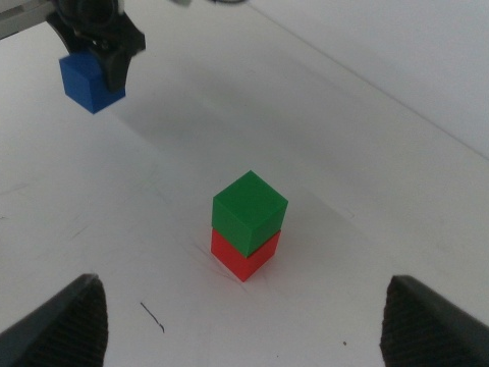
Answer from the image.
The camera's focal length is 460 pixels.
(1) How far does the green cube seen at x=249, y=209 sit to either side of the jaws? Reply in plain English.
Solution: The horizontal offset in the image from the tool tip to the green cube seen at x=249, y=209 is 1.5 cm right.
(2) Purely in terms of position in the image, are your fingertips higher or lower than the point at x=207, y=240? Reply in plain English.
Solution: In the image, the fingertips appear lower than the point at x=207, y=240.
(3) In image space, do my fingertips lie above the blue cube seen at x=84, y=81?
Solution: No.
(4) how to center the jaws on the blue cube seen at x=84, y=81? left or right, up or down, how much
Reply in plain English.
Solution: The alignment correction needed for the blue cube seen at x=84, y=81 in the gripper frame is 15.6 cm left and 0.2 cm up.
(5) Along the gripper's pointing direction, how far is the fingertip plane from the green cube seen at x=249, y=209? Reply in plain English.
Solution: Only counting the approach direction, the green cube seen at x=249, y=209 is forward of the fingertip plane by 27.7 cm.
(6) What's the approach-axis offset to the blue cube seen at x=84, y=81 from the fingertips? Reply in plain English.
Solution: Measured along the approach axis, the fingertips are short of the blue cube seen at x=84, y=81 by 39.6 cm.
